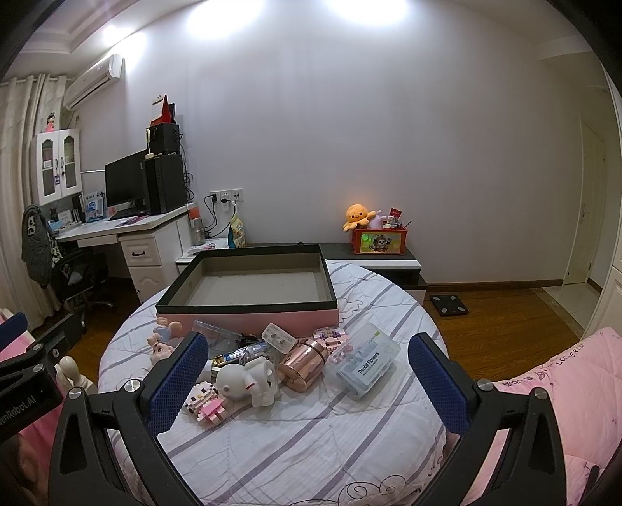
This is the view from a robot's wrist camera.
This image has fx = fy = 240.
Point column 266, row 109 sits 1.29 meters from the camera.
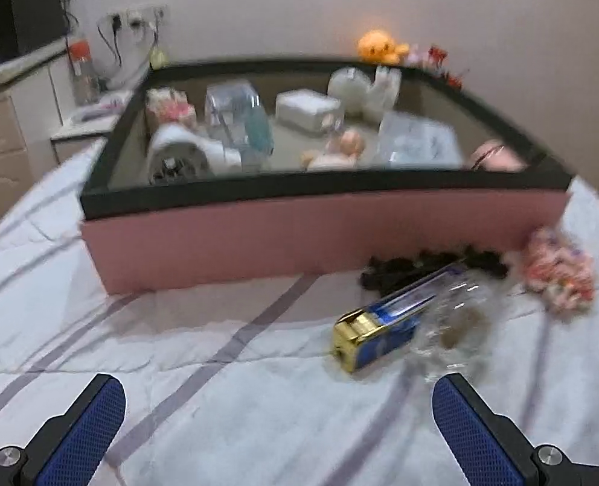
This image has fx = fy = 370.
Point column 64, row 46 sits 1.01 meters from the camera.
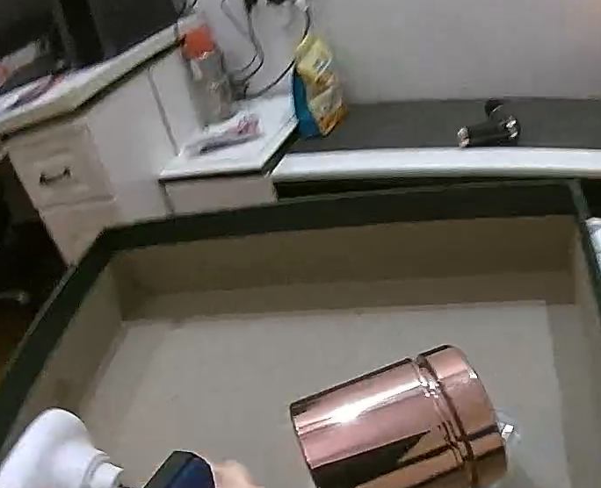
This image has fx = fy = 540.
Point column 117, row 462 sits 0.25 meters from the camera.
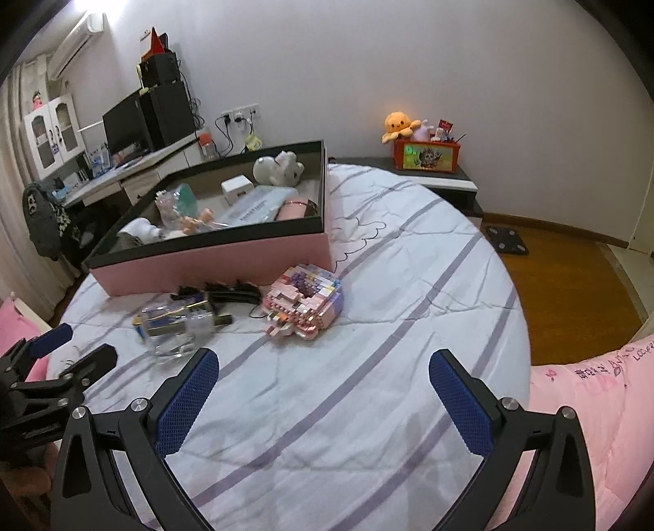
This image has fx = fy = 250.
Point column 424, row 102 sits 1.00 meters from the camera.
